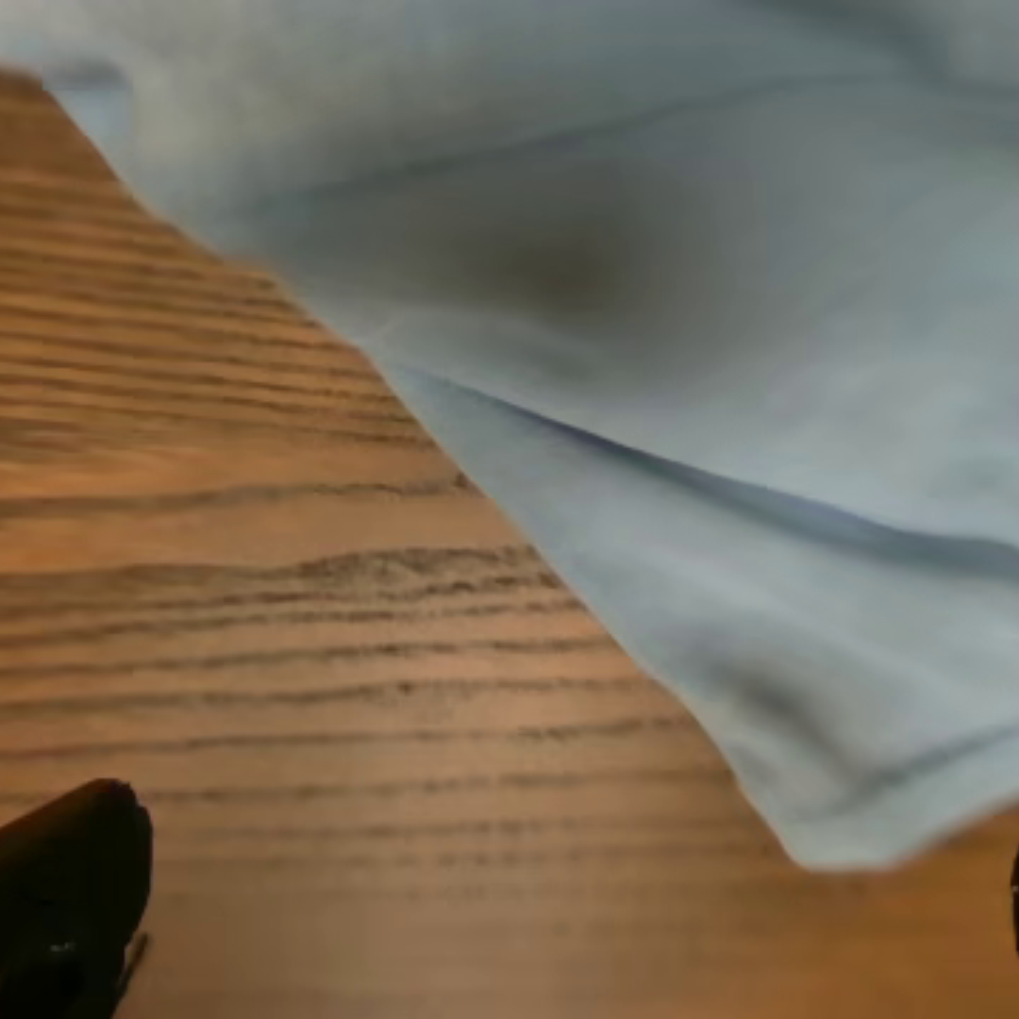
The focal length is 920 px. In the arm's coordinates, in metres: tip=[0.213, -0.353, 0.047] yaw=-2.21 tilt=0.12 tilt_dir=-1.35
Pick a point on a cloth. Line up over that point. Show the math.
Cloth: pixel (929, 315)
Spot straight below the gripper: (556, 603)
Error right in the image ~ 0.052 m
Error up in the image ~ 0.045 m
Image right, in the arm's axes = (cos(yaw), sin(yaw)) = (cos(-2.21), sin(-2.21)) = (-0.597, -0.803)
Image up, in the arm's axes = (-sin(yaw), cos(yaw)) = (0.803, -0.597)
Move = error right * image right + error up * image up = 0.052 * (-0.597, -0.803) + 0.045 * (0.803, -0.597) = (0.005, -0.069) m
Goal = tip + move = (0.213, -0.353) + (0.005, -0.069) = (0.218, -0.422) m
Length of the move = sqrt(0.005**2 + (-0.069)**2) = 0.069 m
Lined up before moving (within 0.02 m)? 0.069 >= 0.02, so no
